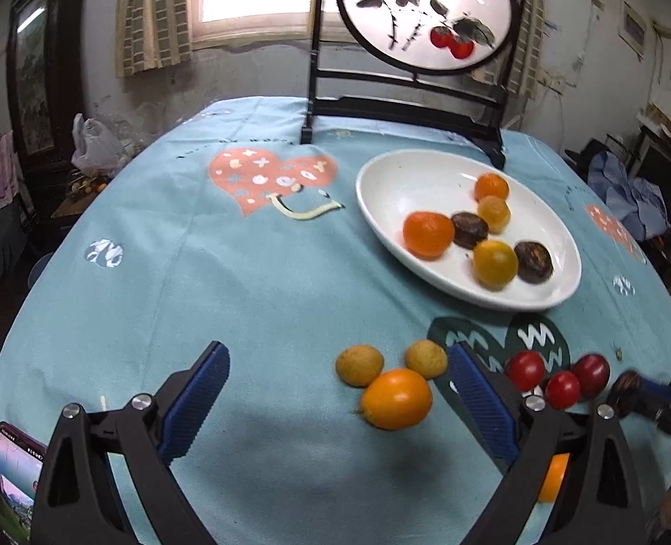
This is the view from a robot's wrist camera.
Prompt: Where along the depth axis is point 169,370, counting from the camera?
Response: 15.5 centimetres

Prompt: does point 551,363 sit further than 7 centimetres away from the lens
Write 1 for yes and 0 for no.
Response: 1

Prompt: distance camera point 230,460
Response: 12.6 centimetres

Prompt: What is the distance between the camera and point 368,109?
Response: 42.7 centimetres

